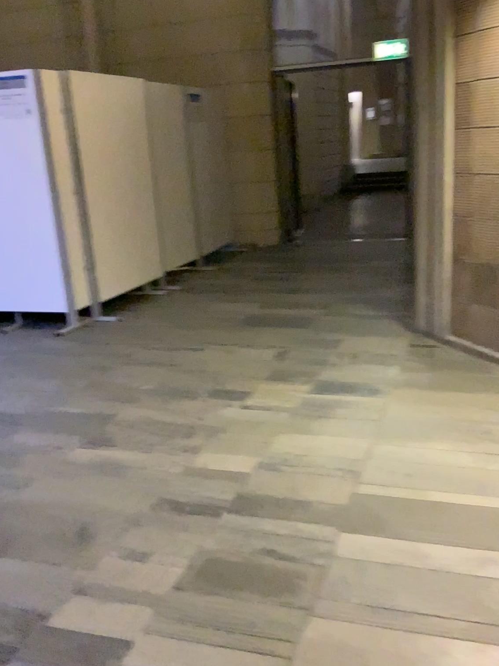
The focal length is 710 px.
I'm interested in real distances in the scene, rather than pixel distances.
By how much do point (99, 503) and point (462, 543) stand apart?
4.60ft

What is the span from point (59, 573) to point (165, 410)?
58.8 inches

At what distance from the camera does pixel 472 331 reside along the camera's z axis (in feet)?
14.2

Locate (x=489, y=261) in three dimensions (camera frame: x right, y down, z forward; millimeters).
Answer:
(1404, -418, 4098)

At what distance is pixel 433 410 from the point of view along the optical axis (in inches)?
138

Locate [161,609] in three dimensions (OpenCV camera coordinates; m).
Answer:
(-0.26, 0.83, 2.14)

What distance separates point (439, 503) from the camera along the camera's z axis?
103 inches

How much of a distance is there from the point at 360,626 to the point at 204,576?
1.78 feet

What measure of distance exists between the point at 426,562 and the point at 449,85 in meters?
2.95

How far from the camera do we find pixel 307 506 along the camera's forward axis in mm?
2670

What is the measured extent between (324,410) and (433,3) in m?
2.56

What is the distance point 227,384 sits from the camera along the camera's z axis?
4128mm

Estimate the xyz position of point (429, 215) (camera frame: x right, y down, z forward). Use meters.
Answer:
(1.15, -0.75, 4.47)

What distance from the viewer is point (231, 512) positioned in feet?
8.75

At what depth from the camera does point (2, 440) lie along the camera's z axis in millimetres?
3566

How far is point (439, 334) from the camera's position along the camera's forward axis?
4643 mm

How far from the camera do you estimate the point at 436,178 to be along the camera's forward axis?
4.34 m
